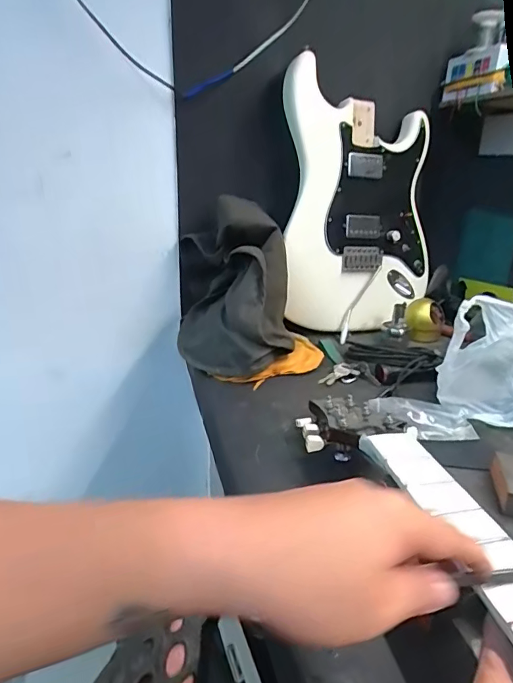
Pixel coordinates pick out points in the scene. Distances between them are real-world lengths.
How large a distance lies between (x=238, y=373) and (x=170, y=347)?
0.292 meters

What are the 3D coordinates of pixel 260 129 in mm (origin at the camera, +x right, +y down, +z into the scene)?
(7, -384, 844)

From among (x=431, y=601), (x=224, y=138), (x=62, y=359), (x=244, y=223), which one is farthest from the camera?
(x=62, y=359)

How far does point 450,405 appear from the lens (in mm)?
599

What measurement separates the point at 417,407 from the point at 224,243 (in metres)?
0.390

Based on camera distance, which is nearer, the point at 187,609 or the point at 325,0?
the point at 187,609

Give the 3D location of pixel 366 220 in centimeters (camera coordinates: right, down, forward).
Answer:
(19.2, -21.1, 81.6)

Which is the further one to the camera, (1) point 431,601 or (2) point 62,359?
(2) point 62,359

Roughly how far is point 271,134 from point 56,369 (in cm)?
79.3

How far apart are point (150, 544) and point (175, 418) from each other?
815mm

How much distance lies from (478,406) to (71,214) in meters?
0.773

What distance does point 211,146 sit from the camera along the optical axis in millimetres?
835

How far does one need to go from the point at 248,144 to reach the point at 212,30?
197 mm

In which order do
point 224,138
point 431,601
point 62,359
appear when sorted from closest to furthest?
point 431,601 < point 224,138 < point 62,359

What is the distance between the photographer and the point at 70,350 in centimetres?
116.1

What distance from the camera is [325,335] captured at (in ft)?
2.794

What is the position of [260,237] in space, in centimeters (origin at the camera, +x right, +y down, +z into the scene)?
(0.6, -16.0, 72.0)

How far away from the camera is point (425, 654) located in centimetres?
33.1

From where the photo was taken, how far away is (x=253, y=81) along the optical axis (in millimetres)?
769

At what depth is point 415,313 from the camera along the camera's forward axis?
0.836m

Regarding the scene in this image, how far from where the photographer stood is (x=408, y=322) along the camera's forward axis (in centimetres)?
84.2

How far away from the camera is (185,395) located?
100.2cm
